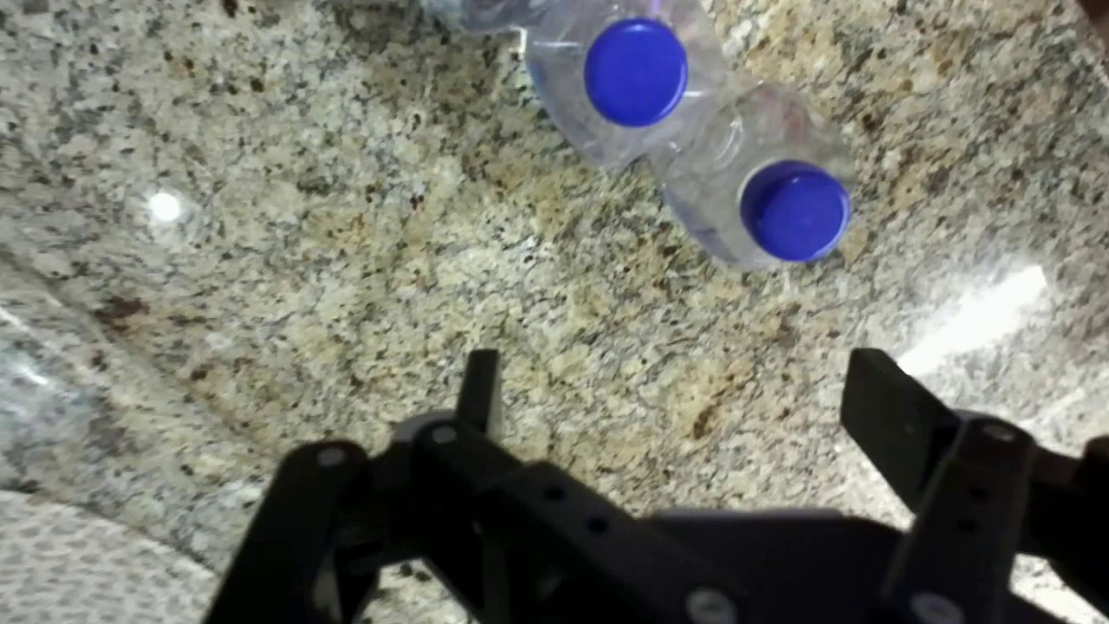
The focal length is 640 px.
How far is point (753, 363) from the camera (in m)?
0.417
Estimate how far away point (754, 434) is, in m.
0.438
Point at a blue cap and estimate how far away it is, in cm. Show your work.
Pixel: (637, 68)
Edge pixels: (584, 72), (687, 72)
Apparent size = 687 − 584 = 103 px
Actual size ≈ 2.9 cm
Depth = focal length × actual size ÷ apparent size = 640 × 2.9 ÷ 103 = 18.0 cm
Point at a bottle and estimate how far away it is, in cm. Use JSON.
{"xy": [756, 178], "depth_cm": 20.3}
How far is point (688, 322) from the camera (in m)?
0.407
